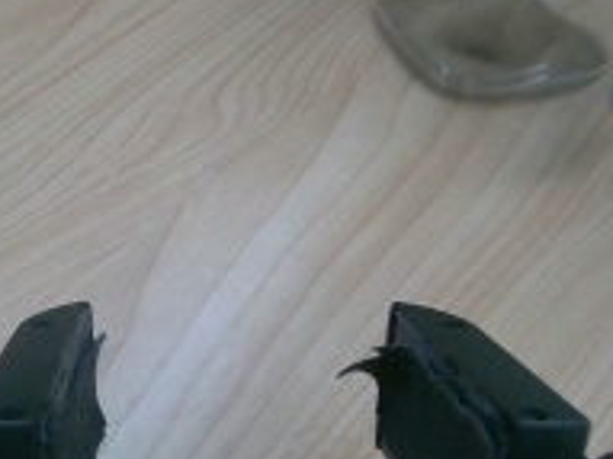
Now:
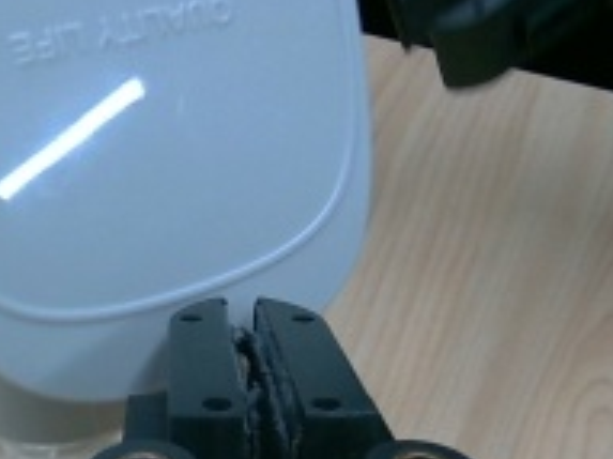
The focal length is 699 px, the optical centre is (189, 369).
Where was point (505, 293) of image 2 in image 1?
out of view
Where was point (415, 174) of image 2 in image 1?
out of view
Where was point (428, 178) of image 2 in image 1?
out of view
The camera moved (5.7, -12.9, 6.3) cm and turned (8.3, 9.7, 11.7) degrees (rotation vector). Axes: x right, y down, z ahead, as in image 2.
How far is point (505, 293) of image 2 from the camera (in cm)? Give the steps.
Match in image 1: out of view, so can't triangulate
Estimated depth: about 26.9 cm
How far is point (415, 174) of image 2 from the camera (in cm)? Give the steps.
Match in image 1: out of view, so can't triangulate
Estimated depth: about 32.4 cm
